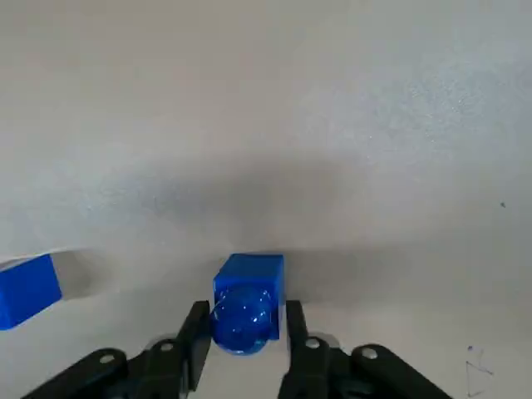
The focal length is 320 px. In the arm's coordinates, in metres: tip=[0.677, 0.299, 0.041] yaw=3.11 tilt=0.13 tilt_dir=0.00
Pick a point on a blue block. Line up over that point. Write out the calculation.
Blue block: pixel (30, 288)
Spot straight below the gripper: (249, 313)
Gap right in the picture ≈ -0.122 m
Gap up in the picture ≈ 0.005 m
Picture right, in the arm's axes = (cos(yaw), sin(yaw)) = (cos(3.11), sin(3.11)) = (-1.000, 0.032)
Picture up, in the arm's axes = (-sin(yaw), cos(yaw)) = (-0.032, -1.000)
Move = gap right × picture right + gap up × picture up = -0.122 × (-1.000, 0.032) + 0.005 × (-0.032, -1.000) = (0.122, -0.009) m
Target = tip + move = (0.677, 0.299) + (0.122, -0.009) = (0.799, 0.290) m
Distance to move = √(0.122² + (-0.009)²) = 0.122 m
Already lined up (within 0.02 m)? 0.122 ≥ 0.02, so no
